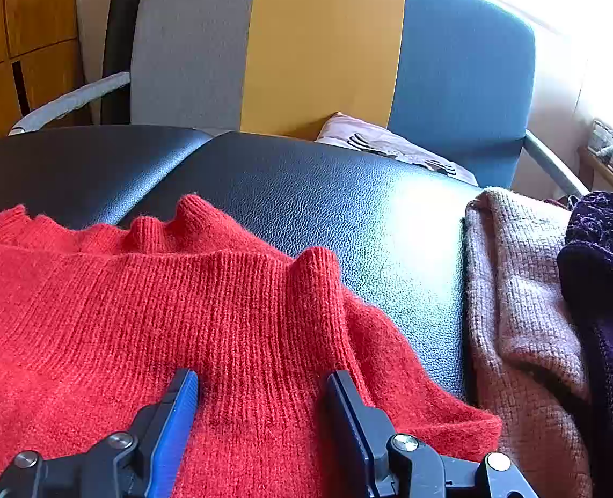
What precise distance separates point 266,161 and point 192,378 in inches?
8.88

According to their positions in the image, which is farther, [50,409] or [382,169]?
[382,169]

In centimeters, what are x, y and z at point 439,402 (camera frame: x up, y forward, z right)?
(-6.0, 11.8, 5.7)

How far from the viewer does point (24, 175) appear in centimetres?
26.1

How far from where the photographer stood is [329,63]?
0.735 meters

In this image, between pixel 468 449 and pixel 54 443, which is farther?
pixel 468 449

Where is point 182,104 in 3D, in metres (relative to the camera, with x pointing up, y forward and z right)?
(0.429, 0.846, -0.339)

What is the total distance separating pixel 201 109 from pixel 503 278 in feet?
2.906

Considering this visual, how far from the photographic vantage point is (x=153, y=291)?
0.433 ft

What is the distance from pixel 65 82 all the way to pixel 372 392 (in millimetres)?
1591

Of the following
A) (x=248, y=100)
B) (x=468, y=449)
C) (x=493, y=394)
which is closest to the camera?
(x=468, y=449)

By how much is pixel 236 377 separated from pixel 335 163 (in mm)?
235

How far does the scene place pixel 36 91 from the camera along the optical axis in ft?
2.876

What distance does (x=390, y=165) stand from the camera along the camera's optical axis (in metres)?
0.319

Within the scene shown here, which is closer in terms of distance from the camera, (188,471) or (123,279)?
(188,471)

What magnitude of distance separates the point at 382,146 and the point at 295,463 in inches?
27.95

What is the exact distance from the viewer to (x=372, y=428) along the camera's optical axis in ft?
0.269

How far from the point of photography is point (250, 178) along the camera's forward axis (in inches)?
10.40

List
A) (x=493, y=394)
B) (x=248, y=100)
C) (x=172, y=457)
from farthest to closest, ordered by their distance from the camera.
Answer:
(x=248, y=100) > (x=493, y=394) > (x=172, y=457)

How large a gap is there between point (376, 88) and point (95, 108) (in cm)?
122.4

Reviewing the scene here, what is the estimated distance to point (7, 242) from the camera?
144 mm

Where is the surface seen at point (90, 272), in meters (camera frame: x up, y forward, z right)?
(-0.009, 0.135, -0.103)

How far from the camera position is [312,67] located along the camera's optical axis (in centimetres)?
74.9
